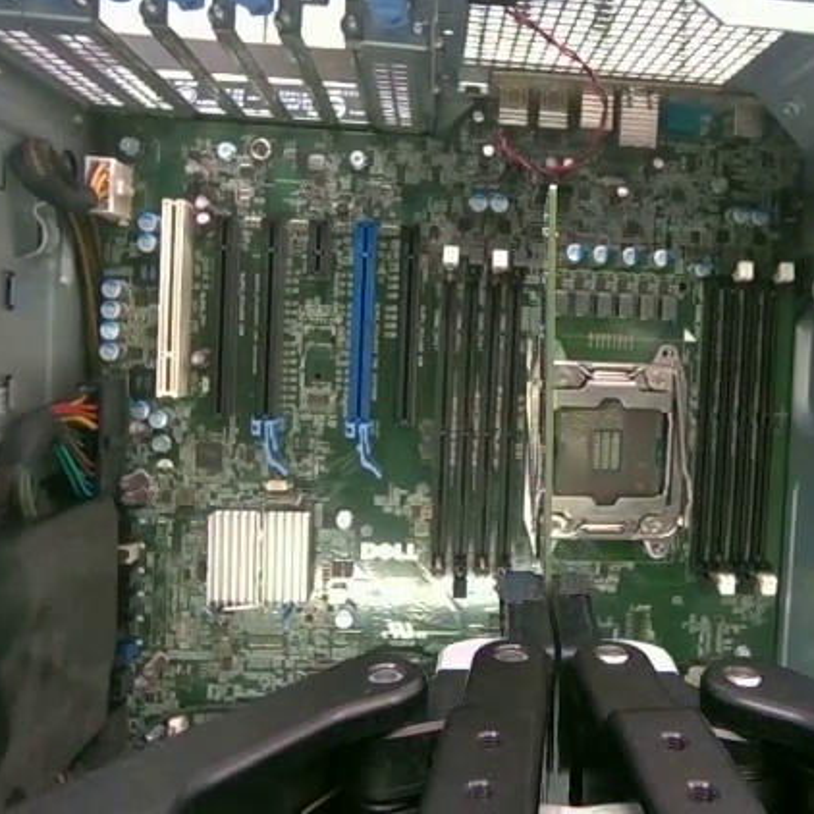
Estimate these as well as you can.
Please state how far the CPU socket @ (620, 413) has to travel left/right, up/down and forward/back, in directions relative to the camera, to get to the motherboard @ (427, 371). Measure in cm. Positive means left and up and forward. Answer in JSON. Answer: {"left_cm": 9.0, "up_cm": 2.0, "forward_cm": -0.7}
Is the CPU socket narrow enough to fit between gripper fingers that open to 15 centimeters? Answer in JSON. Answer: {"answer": true}
